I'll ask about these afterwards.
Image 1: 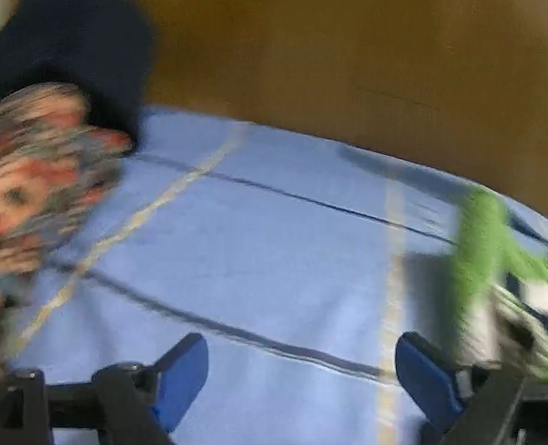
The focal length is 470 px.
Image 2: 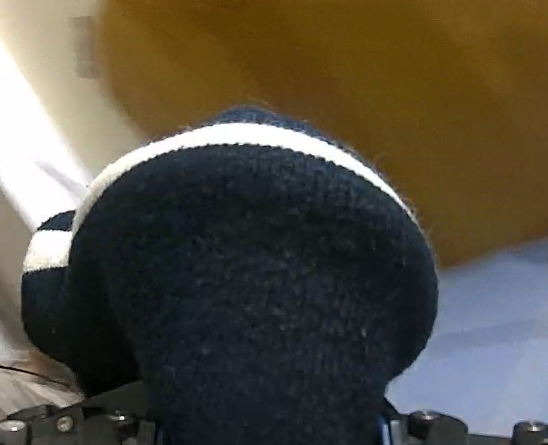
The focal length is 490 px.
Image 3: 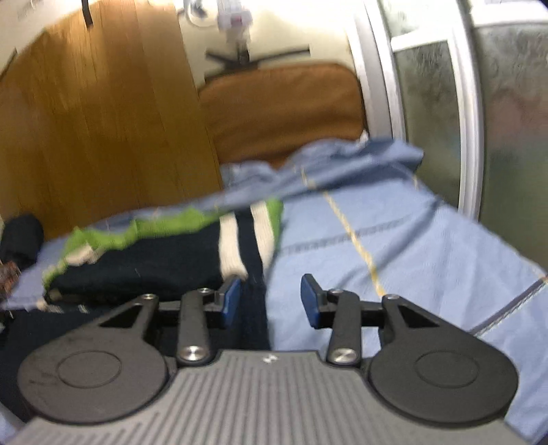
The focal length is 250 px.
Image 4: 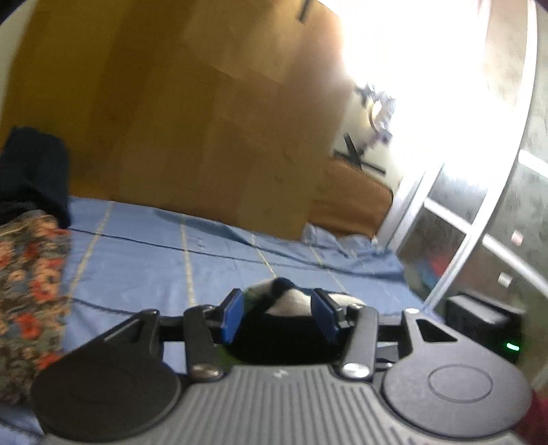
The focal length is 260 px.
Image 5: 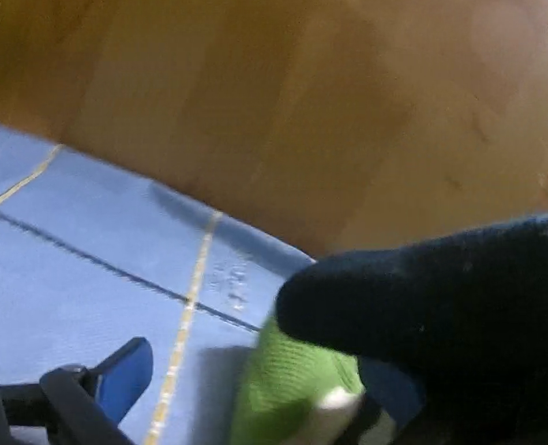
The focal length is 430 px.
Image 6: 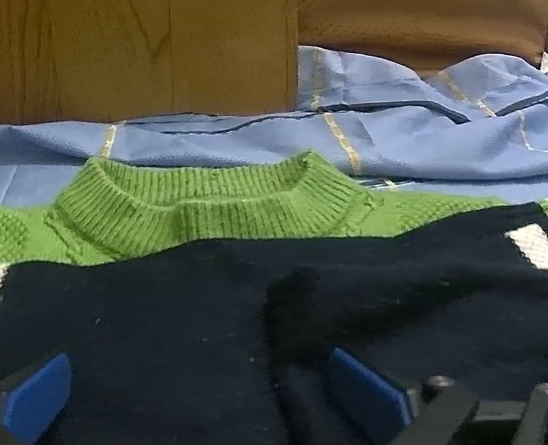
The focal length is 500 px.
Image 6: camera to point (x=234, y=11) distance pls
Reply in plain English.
34.0 centimeters.
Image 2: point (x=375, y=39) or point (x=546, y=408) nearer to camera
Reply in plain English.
Point (x=546, y=408).
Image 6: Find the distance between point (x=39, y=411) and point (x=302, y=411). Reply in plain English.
It's about 7.0 centimeters.
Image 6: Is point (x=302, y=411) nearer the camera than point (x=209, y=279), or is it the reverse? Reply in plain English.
It's point (x=302, y=411).
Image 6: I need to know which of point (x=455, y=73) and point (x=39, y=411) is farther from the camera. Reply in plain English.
Point (x=455, y=73) is more distant.
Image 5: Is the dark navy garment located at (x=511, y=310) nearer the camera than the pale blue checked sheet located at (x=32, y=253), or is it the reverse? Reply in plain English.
That's the dark navy garment.
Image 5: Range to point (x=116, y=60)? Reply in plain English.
Somewhere near 31.8 centimeters.
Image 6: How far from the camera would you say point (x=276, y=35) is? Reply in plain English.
The depth is 35.6 centimeters.
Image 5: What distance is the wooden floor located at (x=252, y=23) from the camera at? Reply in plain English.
About 31.3 centimeters.
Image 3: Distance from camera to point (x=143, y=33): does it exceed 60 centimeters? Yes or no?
no
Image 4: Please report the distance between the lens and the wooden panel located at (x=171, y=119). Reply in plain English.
41.3 centimeters.
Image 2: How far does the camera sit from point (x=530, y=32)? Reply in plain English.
Point (x=530, y=32) sits about 32.4 centimeters away.
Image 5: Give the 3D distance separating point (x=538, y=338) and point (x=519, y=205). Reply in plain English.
About 39.0 centimeters apart.
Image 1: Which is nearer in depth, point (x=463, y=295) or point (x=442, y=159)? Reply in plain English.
Closer: point (x=463, y=295)
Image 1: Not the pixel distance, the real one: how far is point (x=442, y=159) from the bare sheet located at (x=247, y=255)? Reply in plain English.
Straight line: 25.5 centimeters.
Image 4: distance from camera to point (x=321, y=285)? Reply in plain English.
Point (x=321, y=285) sits about 48.1 centimeters away.
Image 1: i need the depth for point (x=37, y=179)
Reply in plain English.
Estimated at 16.5 centimeters.
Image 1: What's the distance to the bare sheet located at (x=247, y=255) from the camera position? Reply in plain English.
Somewhere near 25.2 centimeters.
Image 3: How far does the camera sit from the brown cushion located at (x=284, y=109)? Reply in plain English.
Depth: 44.2 centimeters.
